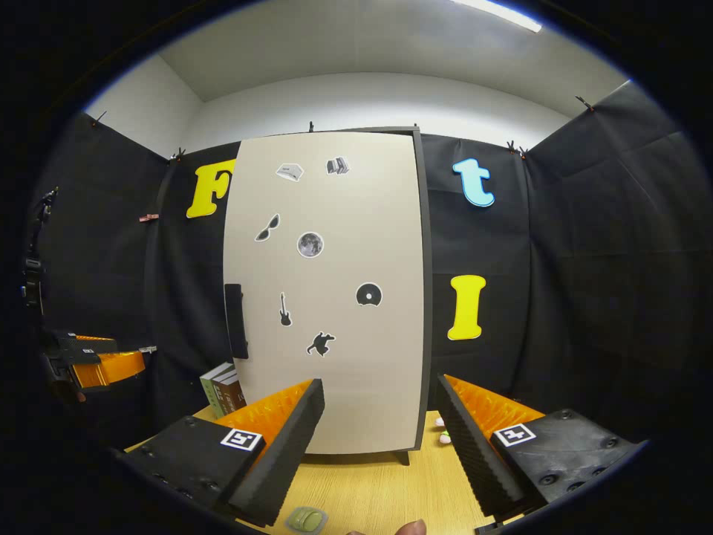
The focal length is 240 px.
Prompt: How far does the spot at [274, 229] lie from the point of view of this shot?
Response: 380 mm

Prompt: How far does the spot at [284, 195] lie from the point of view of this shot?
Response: 385 mm

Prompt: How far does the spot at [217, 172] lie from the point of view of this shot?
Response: 897 mm

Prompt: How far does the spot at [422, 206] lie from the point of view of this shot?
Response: 421 mm

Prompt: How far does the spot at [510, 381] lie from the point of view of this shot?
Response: 962 mm

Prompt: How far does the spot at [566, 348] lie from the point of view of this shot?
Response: 648 mm

